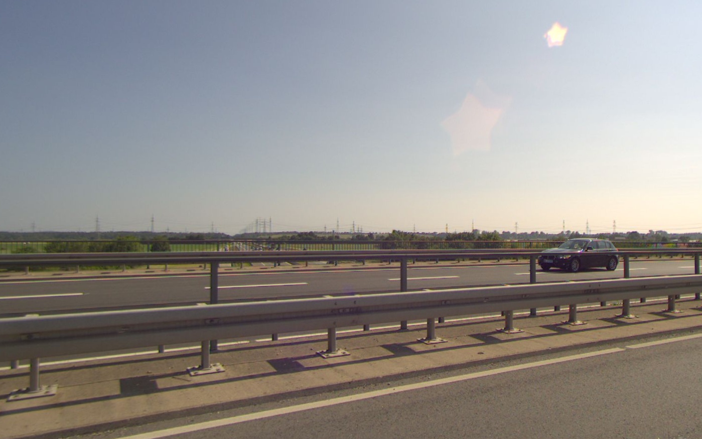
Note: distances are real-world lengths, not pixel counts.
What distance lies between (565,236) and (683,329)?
866 inches

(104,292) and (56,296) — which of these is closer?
(56,296)

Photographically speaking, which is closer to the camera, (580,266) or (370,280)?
(370,280)

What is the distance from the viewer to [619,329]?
6588mm

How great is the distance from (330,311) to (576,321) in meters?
4.11

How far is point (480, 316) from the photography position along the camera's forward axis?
740 centimetres

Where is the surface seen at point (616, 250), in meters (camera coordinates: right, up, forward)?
(4.95, -0.56, 8.77)

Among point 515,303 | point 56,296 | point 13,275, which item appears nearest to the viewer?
point 515,303

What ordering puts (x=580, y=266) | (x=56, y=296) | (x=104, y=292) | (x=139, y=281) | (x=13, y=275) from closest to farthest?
(x=56, y=296) < (x=104, y=292) < (x=139, y=281) < (x=13, y=275) < (x=580, y=266)

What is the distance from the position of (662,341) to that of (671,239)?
33.7m

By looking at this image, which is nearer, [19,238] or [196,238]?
[19,238]

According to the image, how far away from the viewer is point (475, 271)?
19.0 meters

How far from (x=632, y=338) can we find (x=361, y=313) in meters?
3.95

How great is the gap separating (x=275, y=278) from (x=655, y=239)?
29.7 metres

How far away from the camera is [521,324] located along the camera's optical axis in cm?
688

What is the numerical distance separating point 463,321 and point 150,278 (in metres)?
11.6

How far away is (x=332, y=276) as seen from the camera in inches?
654

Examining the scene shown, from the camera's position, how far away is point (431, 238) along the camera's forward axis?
80.9 ft

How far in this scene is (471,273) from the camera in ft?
60.4

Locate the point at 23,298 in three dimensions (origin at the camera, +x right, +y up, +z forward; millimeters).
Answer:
(-7226, -1690, 11803)

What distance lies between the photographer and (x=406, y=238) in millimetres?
24097

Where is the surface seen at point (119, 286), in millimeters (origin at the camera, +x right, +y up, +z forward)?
(-6014, -1694, 13627)

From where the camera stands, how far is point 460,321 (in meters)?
6.99
